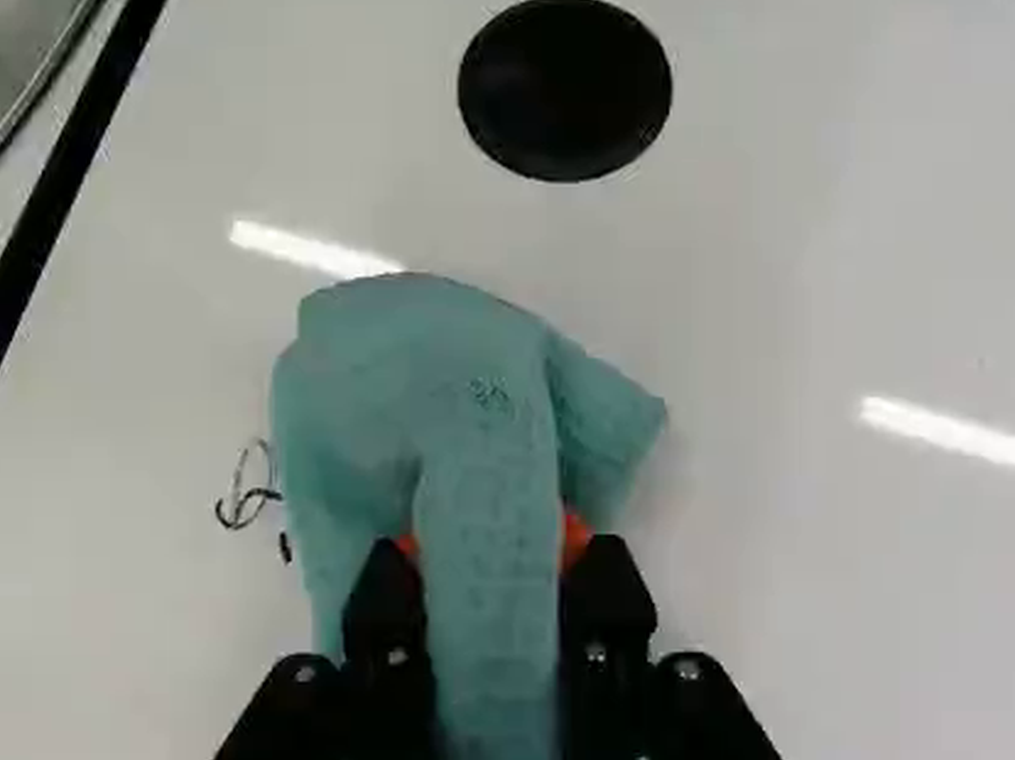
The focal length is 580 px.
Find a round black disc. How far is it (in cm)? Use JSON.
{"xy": [562, 79], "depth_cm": 24.7}
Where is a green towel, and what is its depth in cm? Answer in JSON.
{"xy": [400, 452], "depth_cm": 14.4}
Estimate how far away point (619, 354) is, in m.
0.224
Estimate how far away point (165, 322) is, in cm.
23.3
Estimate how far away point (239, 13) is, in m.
0.260
